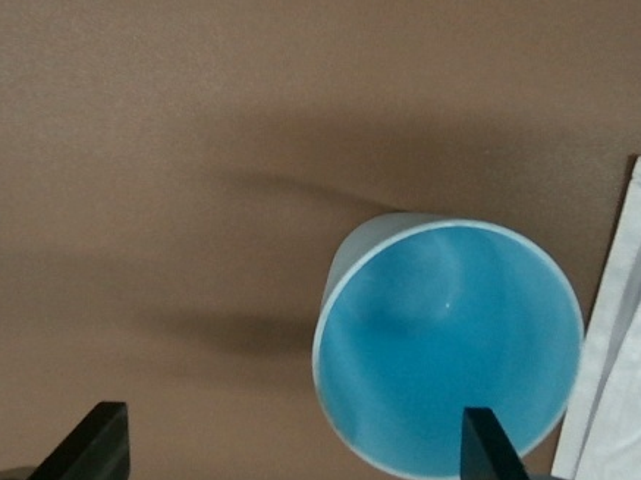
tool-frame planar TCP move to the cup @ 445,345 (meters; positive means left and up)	-0.06, +0.01
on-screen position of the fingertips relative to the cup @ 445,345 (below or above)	below
